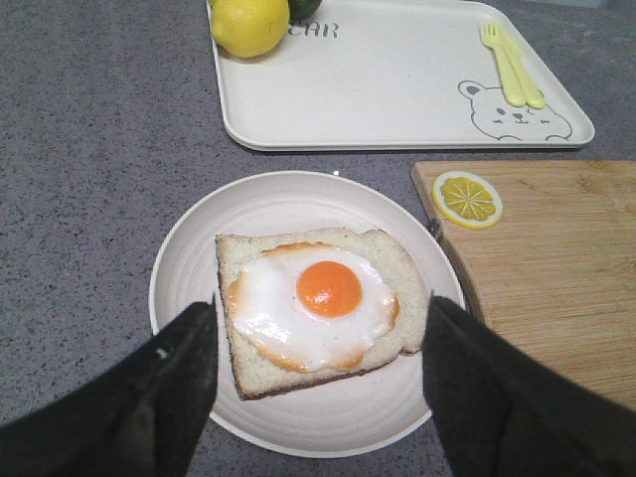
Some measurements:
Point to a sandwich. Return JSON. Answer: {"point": [319, 303]}
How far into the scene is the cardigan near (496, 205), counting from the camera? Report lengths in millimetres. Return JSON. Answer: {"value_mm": null}
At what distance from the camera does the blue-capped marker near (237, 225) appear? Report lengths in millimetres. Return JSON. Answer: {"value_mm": null}
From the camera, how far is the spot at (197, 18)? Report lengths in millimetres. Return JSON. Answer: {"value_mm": 517}
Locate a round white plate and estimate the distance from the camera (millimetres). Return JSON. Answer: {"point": [327, 422], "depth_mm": 277}
